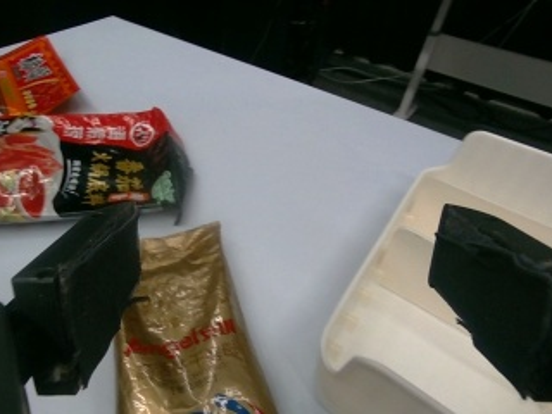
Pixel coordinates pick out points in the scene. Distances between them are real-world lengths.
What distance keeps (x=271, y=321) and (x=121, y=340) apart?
101mm

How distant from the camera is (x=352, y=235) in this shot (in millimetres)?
335

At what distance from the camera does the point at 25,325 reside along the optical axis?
59 millimetres

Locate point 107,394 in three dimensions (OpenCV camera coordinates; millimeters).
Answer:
(-99, 111, 213)

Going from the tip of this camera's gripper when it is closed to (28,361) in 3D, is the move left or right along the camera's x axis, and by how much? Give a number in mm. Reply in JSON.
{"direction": "left", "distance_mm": 43}

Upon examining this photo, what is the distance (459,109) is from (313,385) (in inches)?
78.35

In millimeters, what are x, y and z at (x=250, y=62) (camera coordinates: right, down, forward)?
(-111, -629, 1629)

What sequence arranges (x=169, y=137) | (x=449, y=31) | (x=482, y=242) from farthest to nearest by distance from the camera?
(x=449, y=31), (x=169, y=137), (x=482, y=242)

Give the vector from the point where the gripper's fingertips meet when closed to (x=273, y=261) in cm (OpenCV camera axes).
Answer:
(-0.3, 3.7, 19.1)

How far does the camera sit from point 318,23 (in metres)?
1.668

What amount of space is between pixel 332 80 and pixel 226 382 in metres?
1.988

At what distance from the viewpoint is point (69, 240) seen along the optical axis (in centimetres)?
6.8

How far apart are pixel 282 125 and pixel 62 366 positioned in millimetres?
416

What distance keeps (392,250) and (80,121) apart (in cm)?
31.6

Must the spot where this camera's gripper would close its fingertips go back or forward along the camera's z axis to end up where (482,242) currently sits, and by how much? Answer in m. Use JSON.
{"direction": "back", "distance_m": 0.032}

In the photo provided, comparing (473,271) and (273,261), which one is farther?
(273,261)

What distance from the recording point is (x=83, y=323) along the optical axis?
6.3 cm

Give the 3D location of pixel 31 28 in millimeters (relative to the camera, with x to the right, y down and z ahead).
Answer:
(-755, -554, 1098)

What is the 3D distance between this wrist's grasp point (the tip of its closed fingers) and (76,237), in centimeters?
5.8

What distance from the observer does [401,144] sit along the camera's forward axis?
45.7cm

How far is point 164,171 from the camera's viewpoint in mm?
325

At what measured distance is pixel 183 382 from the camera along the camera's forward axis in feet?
0.652

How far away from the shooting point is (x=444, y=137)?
481 millimetres

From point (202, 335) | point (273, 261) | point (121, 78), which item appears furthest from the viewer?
point (121, 78)

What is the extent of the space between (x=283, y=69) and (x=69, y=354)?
1.813 m

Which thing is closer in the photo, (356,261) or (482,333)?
(482,333)

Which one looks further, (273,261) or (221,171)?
(221,171)
